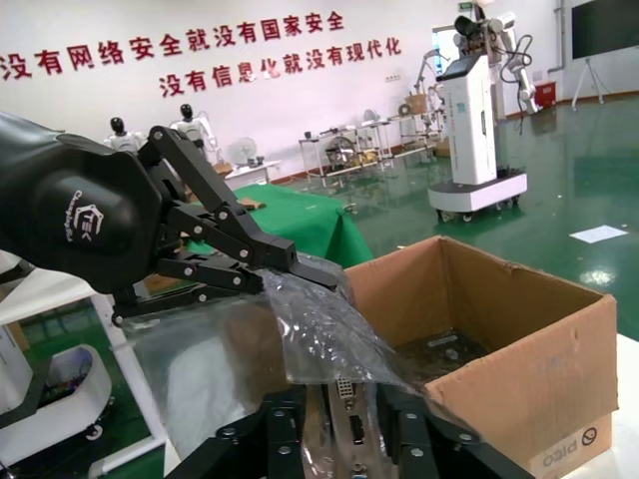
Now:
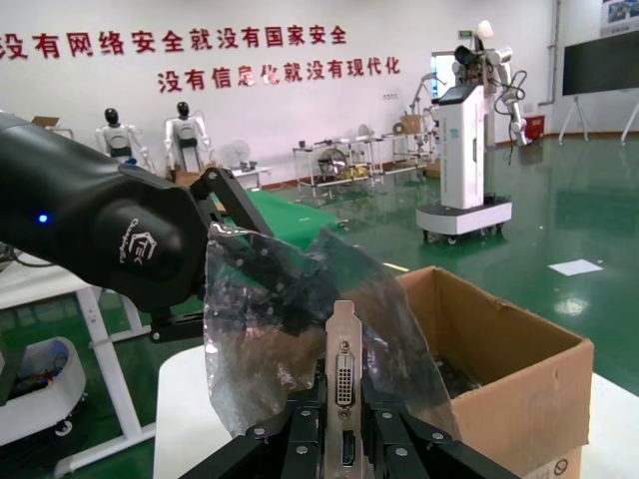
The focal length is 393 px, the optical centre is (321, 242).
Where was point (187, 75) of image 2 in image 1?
[187, 77]
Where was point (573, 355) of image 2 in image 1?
[593, 312]
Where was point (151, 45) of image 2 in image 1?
[149, 50]
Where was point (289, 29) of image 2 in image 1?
[284, 20]
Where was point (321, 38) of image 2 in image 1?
[318, 26]
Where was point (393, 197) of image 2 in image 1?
[405, 180]
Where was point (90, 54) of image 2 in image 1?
[91, 66]
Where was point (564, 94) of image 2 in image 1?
[574, 57]
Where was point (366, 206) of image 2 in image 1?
[378, 191]
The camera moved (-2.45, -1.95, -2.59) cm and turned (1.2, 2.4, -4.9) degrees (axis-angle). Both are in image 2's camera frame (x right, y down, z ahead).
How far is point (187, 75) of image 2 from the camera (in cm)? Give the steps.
Match in image 1: (187, 77)
Lens distortion: small
Corrected for the turn = (187, 77) rotated by (-1.2, -2.4, 4.9) degrees = (184, 73)
Disparity in x = 184 - 187 = -3 px, too small to triangulate
Depth by eye ≈ 514.6 cm
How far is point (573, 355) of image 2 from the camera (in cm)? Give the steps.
Match in image 1: (593, 312)
Lens distortion: small
Corrected for the turn = (593, 312) rotated by (-1.2, -2.4, 4.9) degrees = (563, 340)
Disparity in y = 340 - 355 = -15 px
Pixels from centre = 340 - 242 = 98 px
Depth = (focal length · move down - pixels from centre · move ahead) / disparity = (393 · (-1.95) - 98 · (-2.59)) / (-15) = (-766.35 - (-253.82)) / (-15) = -512.53 / (-15) = 34.2 cm
